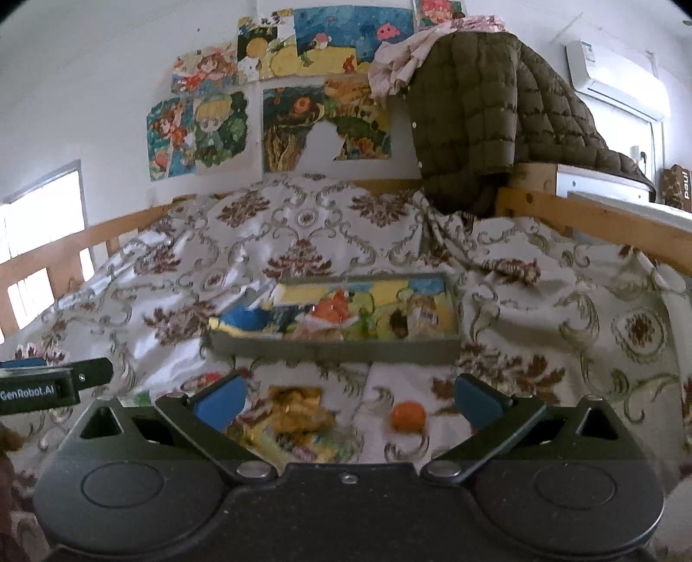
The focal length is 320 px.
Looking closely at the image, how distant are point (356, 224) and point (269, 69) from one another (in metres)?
0.873

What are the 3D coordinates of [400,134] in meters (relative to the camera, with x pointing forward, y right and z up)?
(1.216, 0.209, 0.682)

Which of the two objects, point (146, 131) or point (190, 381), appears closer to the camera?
point (190, 381)

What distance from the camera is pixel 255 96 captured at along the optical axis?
1125mm

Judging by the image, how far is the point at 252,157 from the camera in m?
1.224

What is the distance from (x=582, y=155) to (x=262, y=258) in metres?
0.900

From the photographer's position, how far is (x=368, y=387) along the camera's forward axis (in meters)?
0.360

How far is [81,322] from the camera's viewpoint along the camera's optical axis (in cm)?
38.8

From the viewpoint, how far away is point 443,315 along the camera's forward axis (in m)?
0.498

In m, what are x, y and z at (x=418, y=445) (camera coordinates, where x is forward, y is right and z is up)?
(0.270, 0.063, -0.135)

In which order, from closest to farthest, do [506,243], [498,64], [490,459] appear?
[490,459] < [506,243] < [498,64]

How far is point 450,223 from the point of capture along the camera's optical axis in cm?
79.8

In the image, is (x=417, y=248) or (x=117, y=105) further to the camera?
(x=117, y=105)

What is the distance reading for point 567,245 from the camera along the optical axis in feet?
1.538

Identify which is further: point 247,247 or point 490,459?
point 247,247

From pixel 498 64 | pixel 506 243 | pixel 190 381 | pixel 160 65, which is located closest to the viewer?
pixel 190 381

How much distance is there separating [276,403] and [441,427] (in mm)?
186

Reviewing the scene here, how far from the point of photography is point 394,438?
28.6 cm

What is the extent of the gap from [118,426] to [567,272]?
0.508 m

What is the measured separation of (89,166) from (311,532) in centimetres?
188.3

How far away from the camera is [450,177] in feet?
2.955

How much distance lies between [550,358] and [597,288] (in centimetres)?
10.5

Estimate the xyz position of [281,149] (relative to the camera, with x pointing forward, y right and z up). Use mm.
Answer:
(1222, -285, 616)
